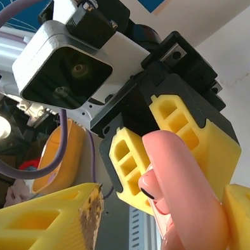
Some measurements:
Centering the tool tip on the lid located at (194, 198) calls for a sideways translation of 11 mm right.
